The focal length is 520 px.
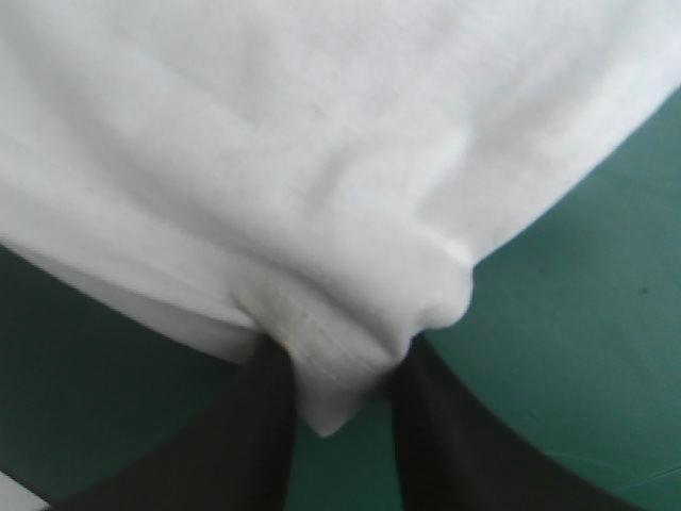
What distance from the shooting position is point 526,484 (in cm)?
6.5

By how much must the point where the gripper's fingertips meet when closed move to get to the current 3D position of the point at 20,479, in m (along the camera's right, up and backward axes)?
(-0.081, -0.030, -0.010)

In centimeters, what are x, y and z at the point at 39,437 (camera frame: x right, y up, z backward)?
(-7.2, -4.9, -12.7)

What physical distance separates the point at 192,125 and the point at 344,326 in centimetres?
4.9

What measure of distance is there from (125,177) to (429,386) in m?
0.069

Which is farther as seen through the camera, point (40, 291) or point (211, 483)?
point (40, 291)

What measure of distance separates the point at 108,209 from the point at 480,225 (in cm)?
7.3

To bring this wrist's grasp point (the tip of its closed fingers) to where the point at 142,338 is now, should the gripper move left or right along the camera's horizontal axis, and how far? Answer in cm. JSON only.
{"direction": "left", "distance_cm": 4.4}

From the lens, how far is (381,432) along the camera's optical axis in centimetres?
12.3

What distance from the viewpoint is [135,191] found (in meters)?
0.103

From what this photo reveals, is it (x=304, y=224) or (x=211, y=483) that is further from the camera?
(x=304, y=224)

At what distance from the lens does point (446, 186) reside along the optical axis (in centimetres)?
10.0

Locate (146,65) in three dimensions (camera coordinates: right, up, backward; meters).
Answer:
(-0.034, 0.029, -0.093)

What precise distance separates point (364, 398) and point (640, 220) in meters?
0.065

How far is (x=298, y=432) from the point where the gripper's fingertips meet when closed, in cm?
1.9

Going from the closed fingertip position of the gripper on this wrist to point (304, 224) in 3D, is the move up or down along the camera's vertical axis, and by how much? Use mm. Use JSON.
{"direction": "up", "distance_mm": 33}

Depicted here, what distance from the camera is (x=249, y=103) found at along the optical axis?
0.096 meters

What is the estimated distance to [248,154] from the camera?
99 mm

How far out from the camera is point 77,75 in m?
0.092

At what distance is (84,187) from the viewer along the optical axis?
0.103 metres

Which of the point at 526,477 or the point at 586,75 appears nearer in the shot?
the point at 526,477

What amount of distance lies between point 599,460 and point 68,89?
5.32 inches

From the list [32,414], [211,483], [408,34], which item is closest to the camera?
[211,483]

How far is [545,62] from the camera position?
0.301 ft

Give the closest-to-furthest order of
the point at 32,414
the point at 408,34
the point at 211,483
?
the point at 211,483, the point at 408,34, the point at 32,414

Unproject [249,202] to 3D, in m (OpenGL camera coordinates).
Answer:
(-0.017, 0.005, -0.099)

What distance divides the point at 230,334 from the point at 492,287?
55mm
